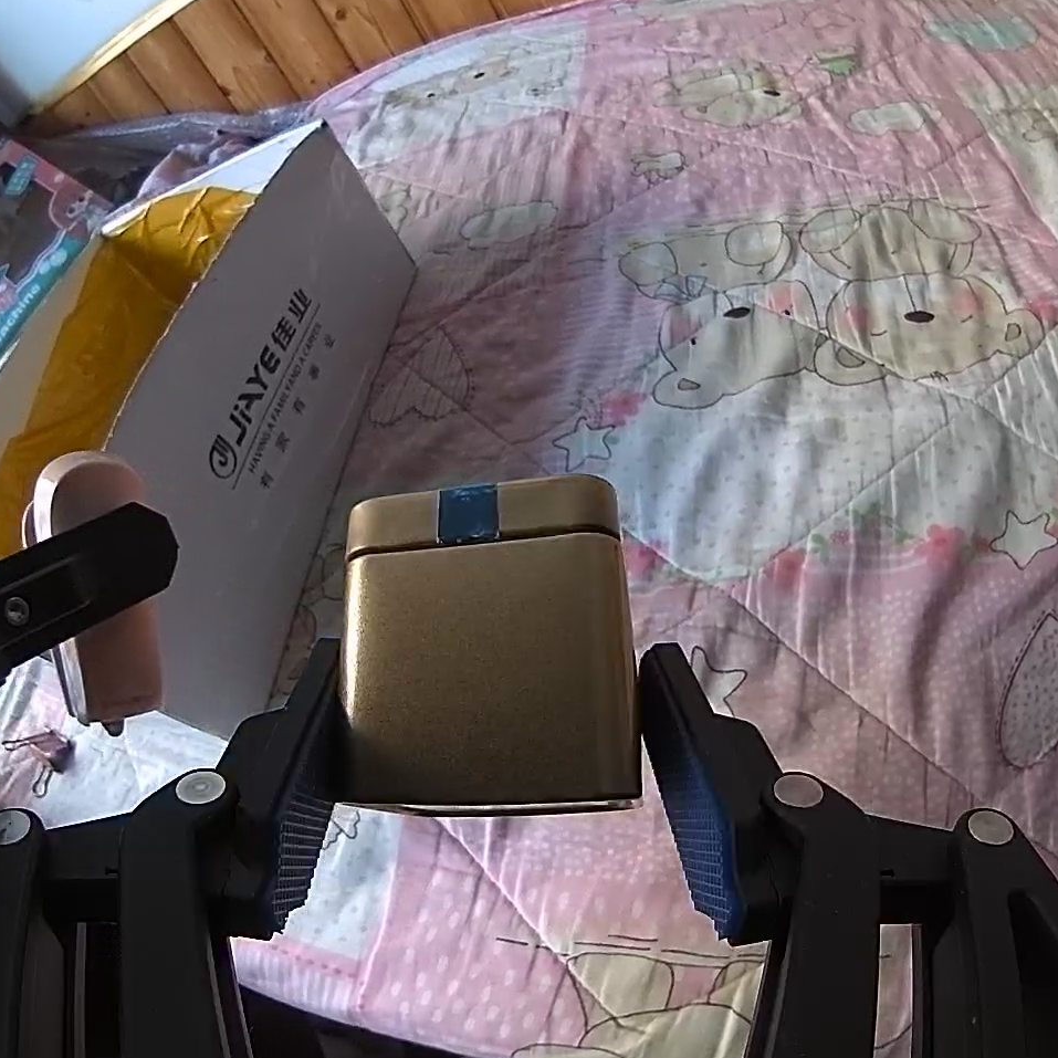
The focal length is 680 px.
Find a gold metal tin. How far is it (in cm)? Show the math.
Pixel: (486, 645)
Edge pixels: (341, 655), (633, 640)
Apparent span = √((633 - 341)² + (655 - 640)²) = 292 px
Physical span ≈ 4.6 cm
Depth = focal length · physical span / apparent span = 680 · 4.6 / 292 = 10.7 cm
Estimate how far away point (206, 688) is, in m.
0.252
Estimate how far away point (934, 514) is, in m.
0.209
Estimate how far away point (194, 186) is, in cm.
38.5
